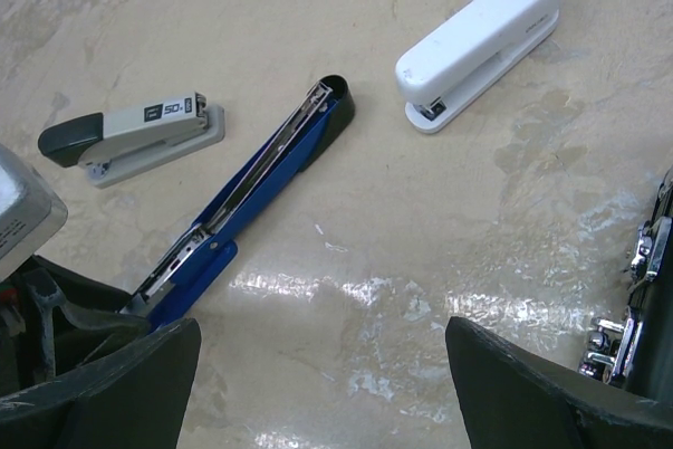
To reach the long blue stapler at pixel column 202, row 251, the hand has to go left.
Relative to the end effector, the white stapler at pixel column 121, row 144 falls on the left.
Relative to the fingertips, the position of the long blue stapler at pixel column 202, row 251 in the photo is higher.
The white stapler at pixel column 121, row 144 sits 35.4 cm from the camera.
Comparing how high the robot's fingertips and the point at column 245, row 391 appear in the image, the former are higher.
